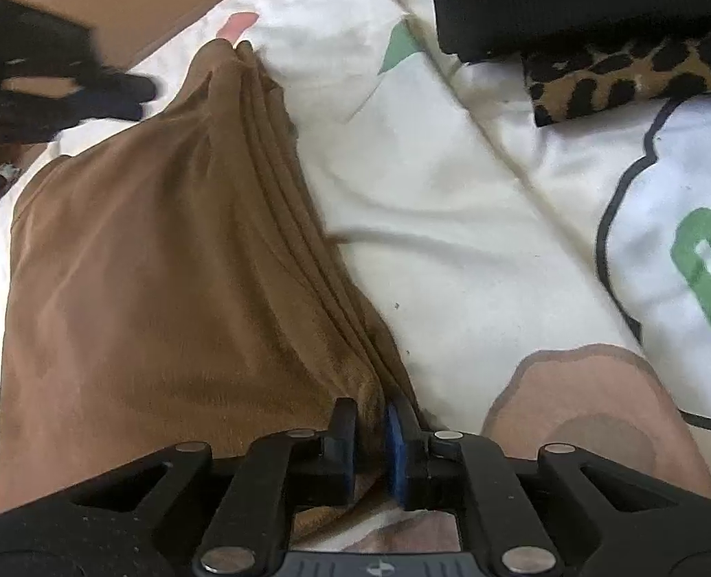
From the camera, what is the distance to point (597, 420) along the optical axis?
0.13m

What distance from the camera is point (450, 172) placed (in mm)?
189

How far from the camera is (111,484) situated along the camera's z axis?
7.2 cm

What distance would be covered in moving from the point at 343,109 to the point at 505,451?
18.7 centimetres

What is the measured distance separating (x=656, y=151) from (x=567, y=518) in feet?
0.45

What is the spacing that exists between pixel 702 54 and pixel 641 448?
138 mm

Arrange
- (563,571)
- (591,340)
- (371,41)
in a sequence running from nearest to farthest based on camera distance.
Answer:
(563,571) → (591,340) → (371,41)

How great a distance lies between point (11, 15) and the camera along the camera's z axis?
0.18 meters

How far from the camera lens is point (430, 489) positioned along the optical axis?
3.65 inches

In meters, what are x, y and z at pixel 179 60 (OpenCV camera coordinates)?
(-0.172, -0.218, 0.437)

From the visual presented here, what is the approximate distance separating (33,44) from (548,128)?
24.1 cm

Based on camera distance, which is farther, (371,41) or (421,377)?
(371,41)

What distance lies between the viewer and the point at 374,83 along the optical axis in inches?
9.72

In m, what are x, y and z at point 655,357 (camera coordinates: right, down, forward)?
(0.091, 0.021, 0.136)

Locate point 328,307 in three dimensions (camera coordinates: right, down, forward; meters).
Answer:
(-0.009, 0.006, 0.169)

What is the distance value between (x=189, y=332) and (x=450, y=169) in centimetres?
11.6

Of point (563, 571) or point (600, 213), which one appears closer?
point (563, 571)

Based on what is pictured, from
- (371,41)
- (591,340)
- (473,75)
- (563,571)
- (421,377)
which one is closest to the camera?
(563,571)

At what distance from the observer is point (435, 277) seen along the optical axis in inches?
6.91

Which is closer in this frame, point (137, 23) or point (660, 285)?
point (660, 285)

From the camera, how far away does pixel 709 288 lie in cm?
13.0

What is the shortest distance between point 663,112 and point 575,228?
0.06 meters

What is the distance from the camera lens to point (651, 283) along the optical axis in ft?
0.47
